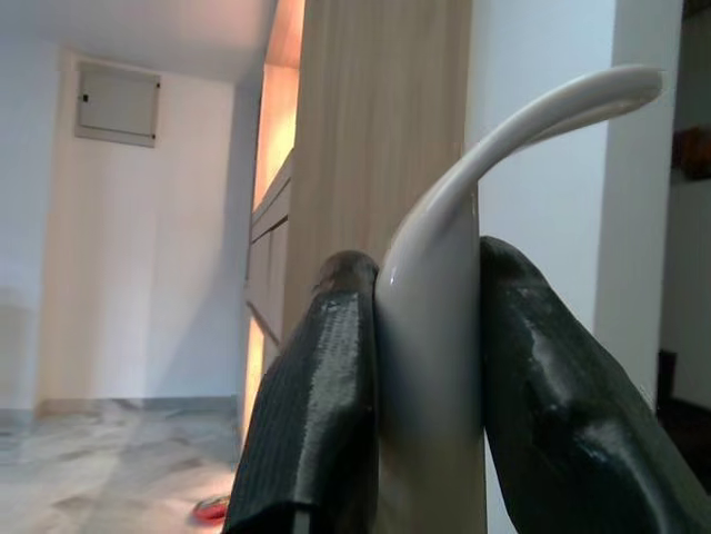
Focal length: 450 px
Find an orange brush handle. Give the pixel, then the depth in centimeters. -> This photo doesn't show any orange brush handle.
Of the surface at <620, 28> and the surface at <409, 433>, which sits deeper in the scene? -> the surface at <620, 28>
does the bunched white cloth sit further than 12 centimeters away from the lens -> I can't spot any bunched white cloth.
Give an estimate of the distance between the surface at <441, 305> and the surface at <314, 59>. Answer in centimeters. -> 108.3 centimeters
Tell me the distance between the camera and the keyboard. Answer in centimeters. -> The camera can't see the keyboard from here.
